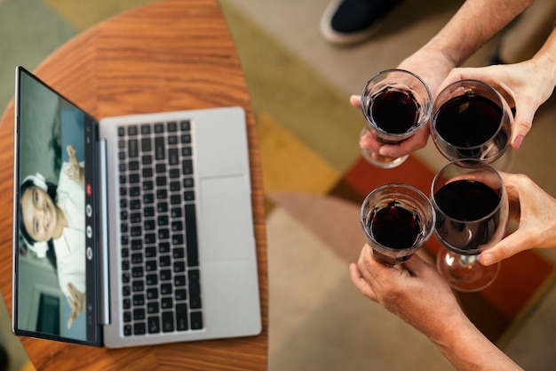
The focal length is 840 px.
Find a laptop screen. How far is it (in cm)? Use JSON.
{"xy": [52, 217], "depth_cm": 106.0}
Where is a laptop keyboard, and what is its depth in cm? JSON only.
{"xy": [159, 229], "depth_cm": 116.9}
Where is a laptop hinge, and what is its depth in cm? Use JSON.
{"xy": [103, 235], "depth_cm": 115.4}
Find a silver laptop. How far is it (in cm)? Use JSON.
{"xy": [130, 224], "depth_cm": 116.9}
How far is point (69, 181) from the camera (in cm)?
109.8
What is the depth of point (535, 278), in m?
1.515
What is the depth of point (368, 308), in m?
1.437
